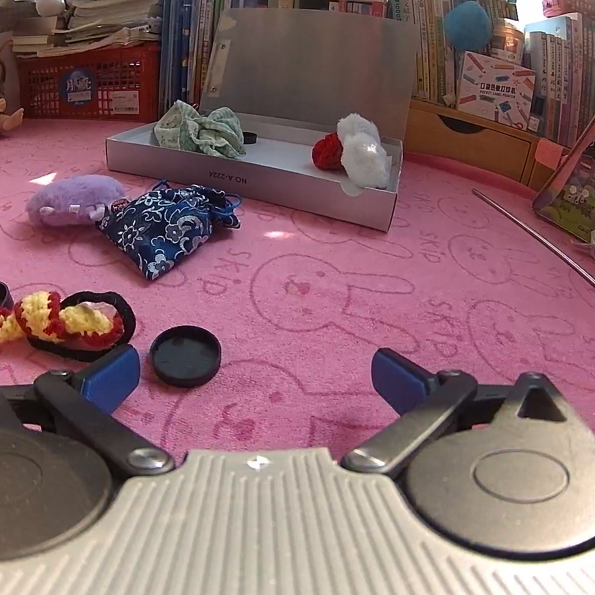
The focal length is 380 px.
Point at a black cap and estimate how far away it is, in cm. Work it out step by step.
Position in the image: (187, 356)
Opposite edges: (149, 353), (221, 360)
Span in the image = sqrt((221 - 149)**2 + (360 - 353)**2) = 72 px
True span ~ 3.5 cm
Depth = focal length * true span / span in the image = 380 * 3.5 / 72 = 18.5 cm
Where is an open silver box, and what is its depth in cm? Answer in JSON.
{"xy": [253, 173], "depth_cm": 32.5}
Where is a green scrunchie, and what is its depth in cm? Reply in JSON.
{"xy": [202, 131], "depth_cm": 42.3}
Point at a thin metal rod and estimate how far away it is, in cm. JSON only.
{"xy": [539, 237], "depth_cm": 32.8}
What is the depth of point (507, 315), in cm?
21.9
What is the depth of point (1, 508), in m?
0.036
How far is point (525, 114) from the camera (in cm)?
43.2
